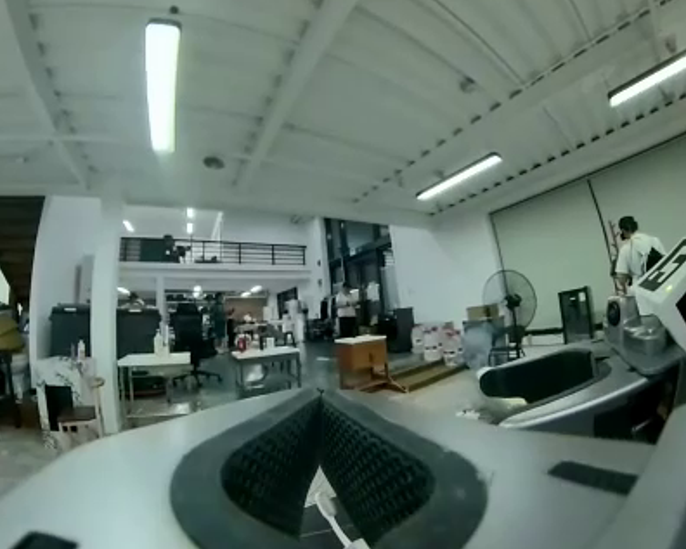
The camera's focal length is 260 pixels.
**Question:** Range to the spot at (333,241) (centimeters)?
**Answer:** 593.5 cm.

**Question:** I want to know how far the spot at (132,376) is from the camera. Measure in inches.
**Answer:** 88.8 in.

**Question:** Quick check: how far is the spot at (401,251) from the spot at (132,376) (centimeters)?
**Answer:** 517.2 cm.

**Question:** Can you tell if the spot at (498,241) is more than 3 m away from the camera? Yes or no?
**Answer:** Yes.

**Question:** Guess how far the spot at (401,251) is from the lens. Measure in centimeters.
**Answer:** 565.6 cm.

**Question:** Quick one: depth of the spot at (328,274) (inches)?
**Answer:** 226.8 in.

